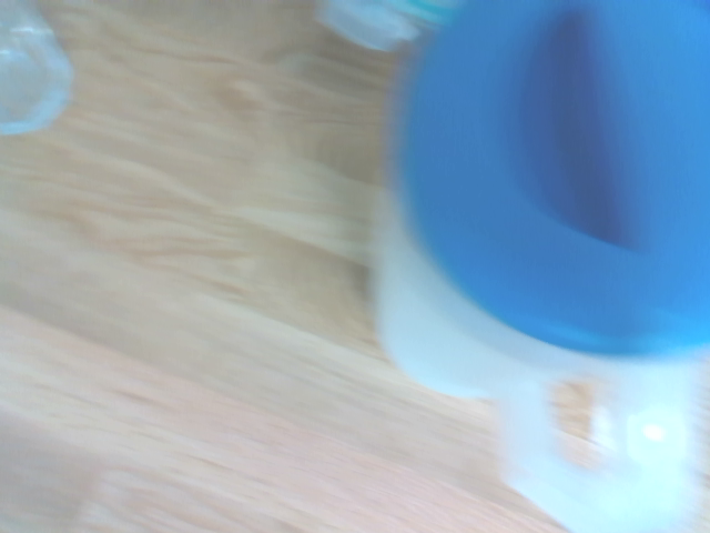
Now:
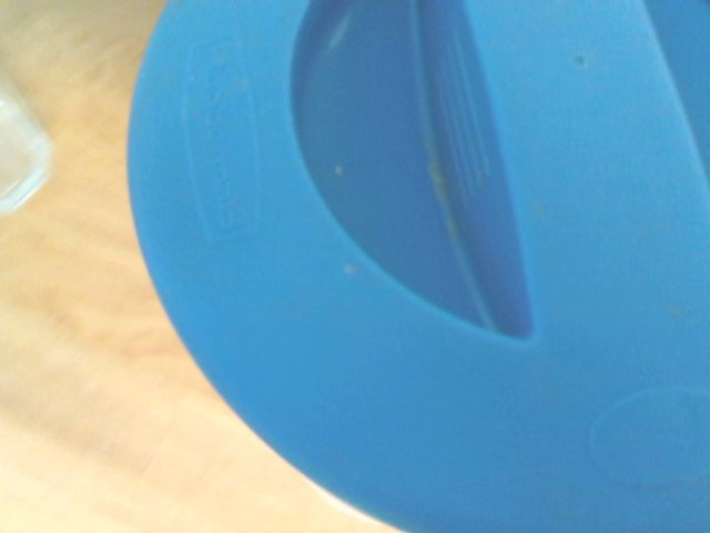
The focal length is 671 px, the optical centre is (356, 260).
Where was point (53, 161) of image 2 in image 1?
[74, 84]
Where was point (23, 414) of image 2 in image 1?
[56, 311]
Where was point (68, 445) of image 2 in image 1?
[97, 338]
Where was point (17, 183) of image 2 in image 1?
[42, 105]
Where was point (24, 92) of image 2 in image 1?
[45, 21]
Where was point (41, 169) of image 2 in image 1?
[63, 91]
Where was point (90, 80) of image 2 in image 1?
[105, 8]
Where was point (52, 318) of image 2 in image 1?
[79, 225]
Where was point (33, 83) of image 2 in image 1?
[53, 13]
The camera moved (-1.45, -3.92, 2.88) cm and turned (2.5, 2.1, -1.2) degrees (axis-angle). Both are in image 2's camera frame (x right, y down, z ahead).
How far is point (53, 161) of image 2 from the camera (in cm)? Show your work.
Same point in image 1: (74, 84)
Lens distortion: small
Without the rotation = (74, 84) rotated by (-2.5, -2.1, 1.2) degrees = (51, 106)
Shift in y = 106 - 161 = -55 px
Pixels from centre = 106 - 260 = -154 px
Depth = (focal length × move down - pixels from centre × move ahead) / shift = (671 × (-3.92) - (-154) × 2.88) / (-55) = (-2630.32 - (-443.52)) / (-55) = -2186.8 / (-55) = 39.8 cm
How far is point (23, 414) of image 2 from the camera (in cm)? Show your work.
Same point in image 1: (56, 311)
Lens distortion: small
Without the rotation = (56, 311) rotated by (-2.5, -2.1, 1.2) degrees = (23, 335)
Shift in y = 335 - 414 = -79 px
Pixels from centre = 335 - 260 = 75 px
Depth = (focal length × move down - pixels from centre × move ahead) / shift = (671 × (-3.92) - 75 × 2.88) / (-79) = (-2630.32 - 216) / (-79) = -2846.32 / (-79) = 36.0 cm
